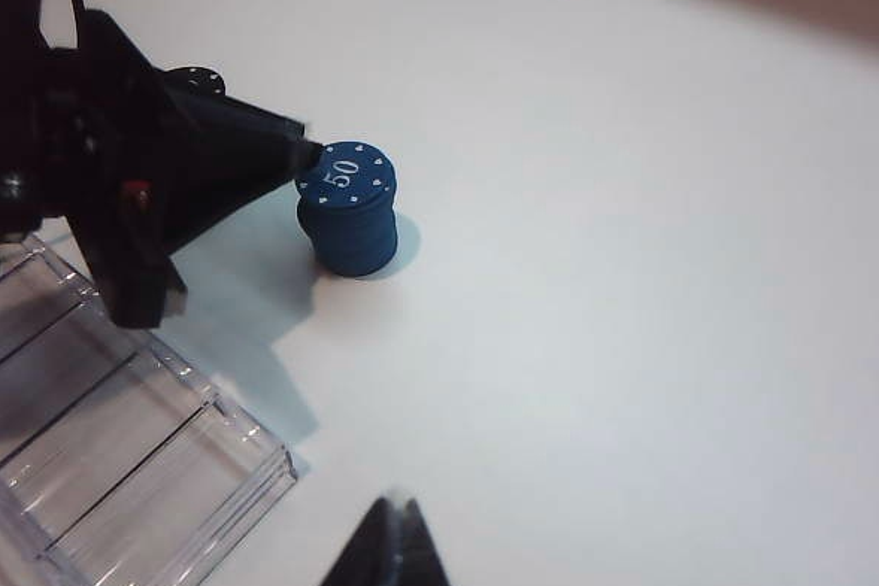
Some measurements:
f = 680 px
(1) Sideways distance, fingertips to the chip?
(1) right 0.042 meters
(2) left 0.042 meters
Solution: 2
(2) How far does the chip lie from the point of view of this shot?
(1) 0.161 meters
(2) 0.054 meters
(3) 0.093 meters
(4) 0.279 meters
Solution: 4
